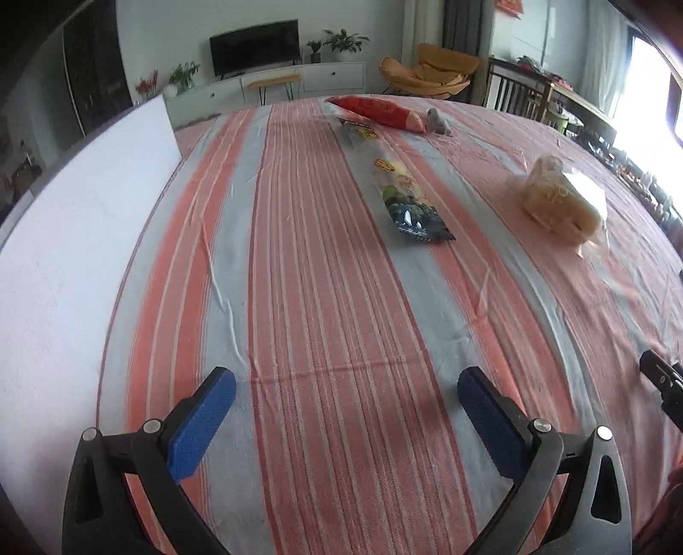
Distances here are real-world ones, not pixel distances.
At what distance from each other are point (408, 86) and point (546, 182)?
183.8 centimetres

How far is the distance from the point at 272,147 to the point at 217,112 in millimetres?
2583

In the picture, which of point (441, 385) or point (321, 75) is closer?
point (441, 385)

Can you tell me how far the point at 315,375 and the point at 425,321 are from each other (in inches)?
2.36

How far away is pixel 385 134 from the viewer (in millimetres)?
269

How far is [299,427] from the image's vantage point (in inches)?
3.90

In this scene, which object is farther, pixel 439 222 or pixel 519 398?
pixel 439 222

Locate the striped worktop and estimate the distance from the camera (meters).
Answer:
[325, 299], 0.136 meters

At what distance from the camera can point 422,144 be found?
25.3cm

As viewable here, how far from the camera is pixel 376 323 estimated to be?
0.418 ft

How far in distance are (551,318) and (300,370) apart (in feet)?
0.489

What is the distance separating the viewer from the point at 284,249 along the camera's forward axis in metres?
0.157

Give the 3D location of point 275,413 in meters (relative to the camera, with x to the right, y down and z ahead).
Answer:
(-0.030, 0.051, 0.102)

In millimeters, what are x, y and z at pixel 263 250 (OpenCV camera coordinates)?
(-50, -28, 157)

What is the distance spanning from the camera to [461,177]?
0.212 m

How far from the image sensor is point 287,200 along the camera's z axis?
7.37 inches

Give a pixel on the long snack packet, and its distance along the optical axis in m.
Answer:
[401, 192], 0.165 m

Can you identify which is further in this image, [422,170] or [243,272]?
[422,170]

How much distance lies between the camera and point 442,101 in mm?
416
